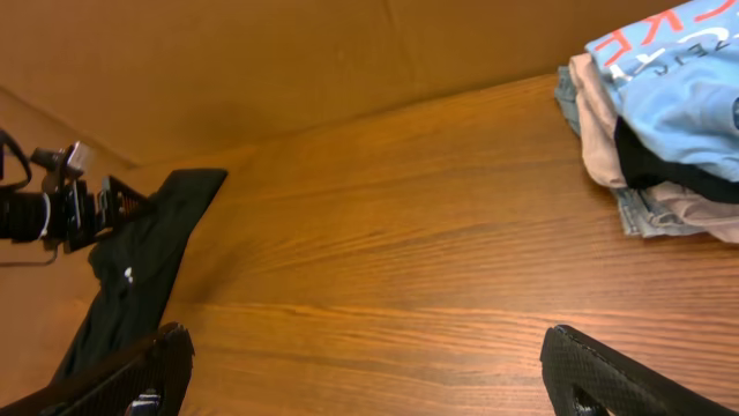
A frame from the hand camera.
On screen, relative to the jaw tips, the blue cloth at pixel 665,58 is higher.
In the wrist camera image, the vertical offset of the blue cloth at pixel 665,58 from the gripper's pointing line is 0.052 metres up.
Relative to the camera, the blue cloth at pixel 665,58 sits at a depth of 0.360 metres.
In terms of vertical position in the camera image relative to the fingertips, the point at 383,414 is further down.
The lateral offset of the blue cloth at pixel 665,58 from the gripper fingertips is 0.289 metres right.
